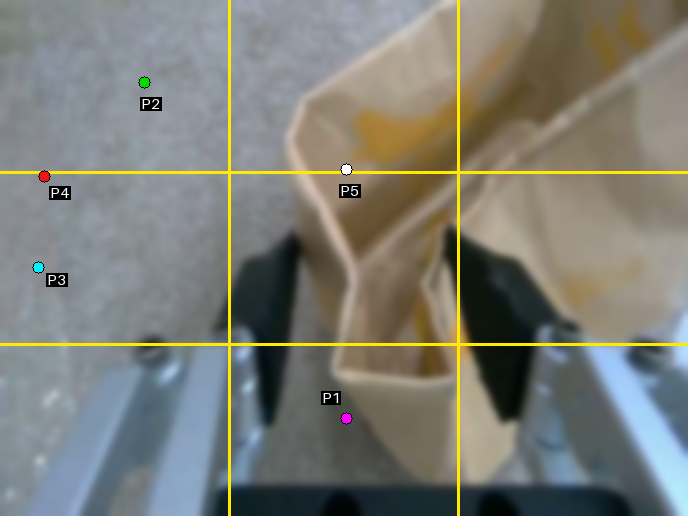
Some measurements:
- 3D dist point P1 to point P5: 84 millimetres.
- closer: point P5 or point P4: Point P5.
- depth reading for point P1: 158 millimetres.
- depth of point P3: 173 millimetres.
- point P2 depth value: 204 millimetres.
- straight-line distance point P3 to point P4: 40 millimetres.
